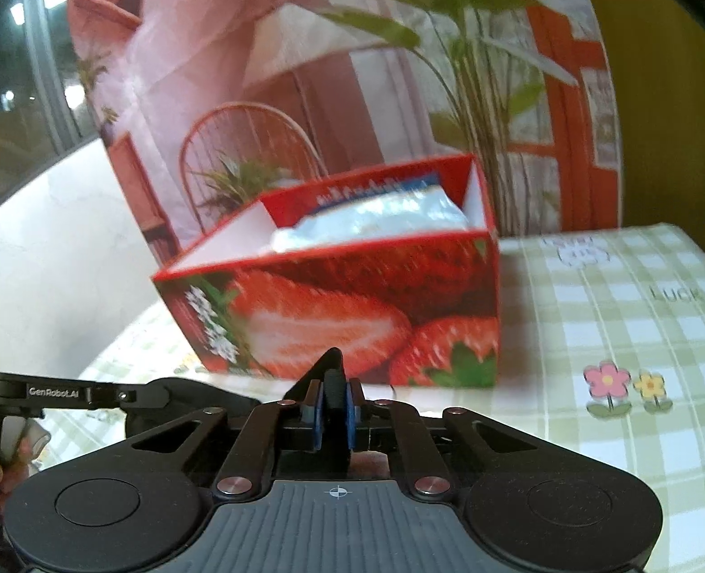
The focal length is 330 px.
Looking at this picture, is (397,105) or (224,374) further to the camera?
(397,105)

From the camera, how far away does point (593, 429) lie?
0.173 meters

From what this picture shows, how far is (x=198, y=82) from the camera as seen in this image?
0.575 meters

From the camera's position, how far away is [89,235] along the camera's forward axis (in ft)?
3.069

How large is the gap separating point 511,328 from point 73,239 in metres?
1.314

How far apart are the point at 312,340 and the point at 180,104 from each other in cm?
69.3

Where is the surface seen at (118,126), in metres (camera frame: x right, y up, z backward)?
(-0.678, 0.490, -0.732)

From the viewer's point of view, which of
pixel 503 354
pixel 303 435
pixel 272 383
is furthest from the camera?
pixel 272 383

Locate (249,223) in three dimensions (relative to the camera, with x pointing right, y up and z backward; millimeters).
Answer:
(-142, 89, -446)

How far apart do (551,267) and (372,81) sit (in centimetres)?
38.2

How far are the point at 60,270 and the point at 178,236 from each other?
0.537m

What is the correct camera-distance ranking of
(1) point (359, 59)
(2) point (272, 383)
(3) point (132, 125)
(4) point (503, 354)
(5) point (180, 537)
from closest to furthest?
(5) point (180, 537) < (4) point (503, 354) < (2) point (272, 383) < (1) point (359, 59) < (3) point (132, 125)

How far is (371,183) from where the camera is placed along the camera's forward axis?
41.5 cm

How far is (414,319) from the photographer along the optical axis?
22.3 cm

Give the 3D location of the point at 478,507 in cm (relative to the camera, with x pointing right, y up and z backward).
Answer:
(2.3, -3.8, -4.6)

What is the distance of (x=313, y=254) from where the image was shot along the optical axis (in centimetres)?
21.9

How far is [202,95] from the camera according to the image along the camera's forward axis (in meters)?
0.592

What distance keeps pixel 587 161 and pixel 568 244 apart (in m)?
0.148

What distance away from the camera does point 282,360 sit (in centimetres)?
29.3

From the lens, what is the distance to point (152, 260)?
1.102m

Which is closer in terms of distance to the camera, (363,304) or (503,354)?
(363,304)

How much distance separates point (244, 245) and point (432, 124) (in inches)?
13.34

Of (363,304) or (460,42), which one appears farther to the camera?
(460,42)
